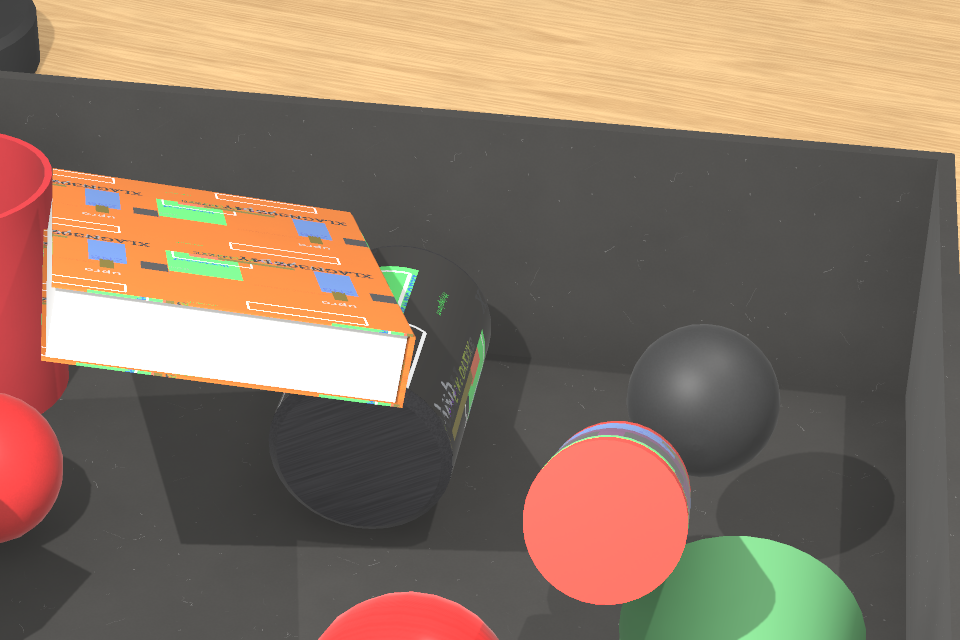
closer to viewer the can at (389, 444) vs the bottle at (609, 513) = bottle
z offset the surface at (443, 383) from the surface at (154, 339) (inches) = 5
distance camera to the book at (218, 291) (inches) = 32
closer one (the ball at (706, 397), the surface at (434, 285)) = ball at (706, 397)
sensor-to-surface at (549, 68) distance (inches) = 52
camera proximity the surface at (569, 377) vs the surface at (657, 471) = surface at (657, 471)
